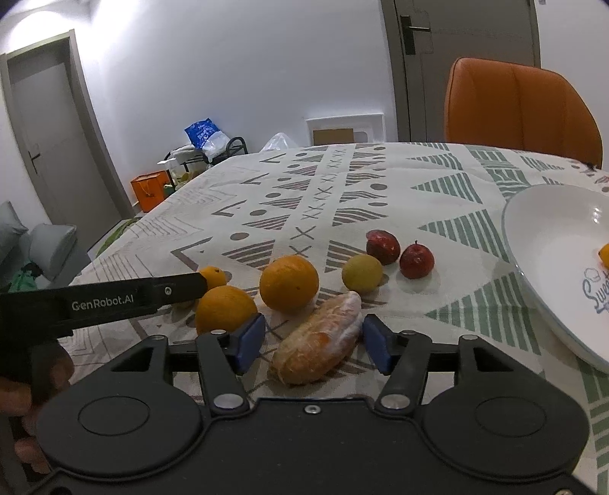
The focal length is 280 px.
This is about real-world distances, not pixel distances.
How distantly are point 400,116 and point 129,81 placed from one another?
2129 mm

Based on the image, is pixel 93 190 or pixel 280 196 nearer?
pixel 280 196

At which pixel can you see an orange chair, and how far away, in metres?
(517, 107), 0.499 metres

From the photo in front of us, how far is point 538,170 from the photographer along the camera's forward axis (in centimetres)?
28.2

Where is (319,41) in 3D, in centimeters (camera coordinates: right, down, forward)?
(4.1, -117.8, 127.7)

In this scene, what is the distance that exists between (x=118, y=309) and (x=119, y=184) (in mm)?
2782

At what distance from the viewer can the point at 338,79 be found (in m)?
1.400

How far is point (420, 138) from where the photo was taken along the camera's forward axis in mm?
1463

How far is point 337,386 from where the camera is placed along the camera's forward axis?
0.141 meters

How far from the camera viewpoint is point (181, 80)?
1612 millimetres

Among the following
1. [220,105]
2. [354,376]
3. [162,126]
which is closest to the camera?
[354,376]

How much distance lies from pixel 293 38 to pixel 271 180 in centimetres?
145.4

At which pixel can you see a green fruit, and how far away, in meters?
[361, 272], 0.184 meters

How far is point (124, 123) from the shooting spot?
1950mm

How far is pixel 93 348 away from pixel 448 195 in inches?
14.55

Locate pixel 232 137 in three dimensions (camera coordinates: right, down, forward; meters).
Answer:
(-0.556, -0.794, 1.814)

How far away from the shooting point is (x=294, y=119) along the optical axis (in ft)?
5.337

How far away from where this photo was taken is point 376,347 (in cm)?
10.8

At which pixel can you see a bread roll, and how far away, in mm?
(318, 344), 144 mm

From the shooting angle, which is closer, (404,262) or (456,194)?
(404,262)

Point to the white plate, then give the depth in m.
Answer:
[540, 236], 0.176 m
